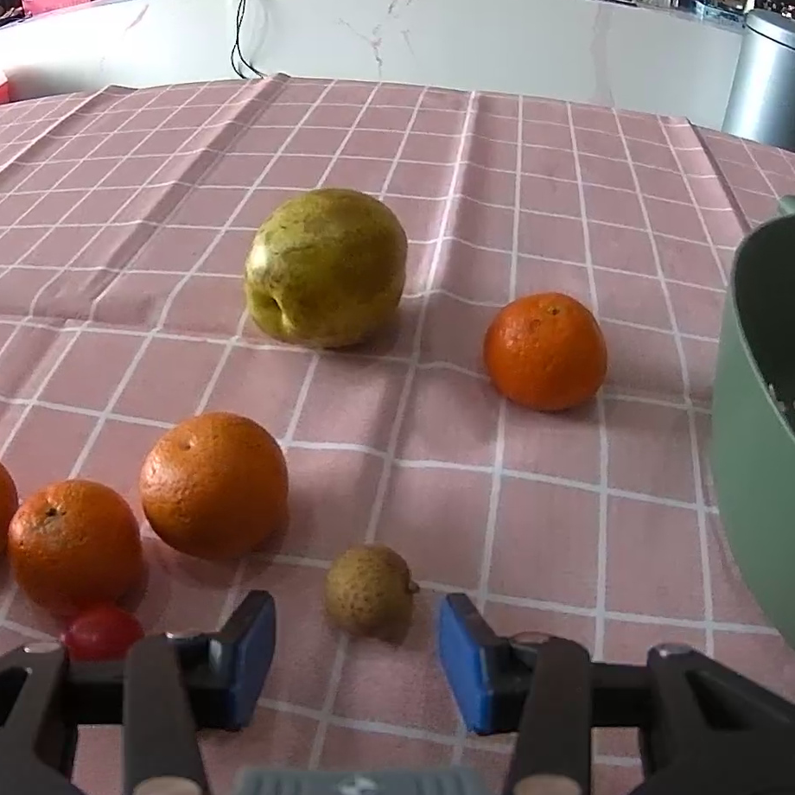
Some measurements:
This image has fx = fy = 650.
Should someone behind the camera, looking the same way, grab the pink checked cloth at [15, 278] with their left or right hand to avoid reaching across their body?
Left
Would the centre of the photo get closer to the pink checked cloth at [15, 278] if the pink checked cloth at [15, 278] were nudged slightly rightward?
Yes
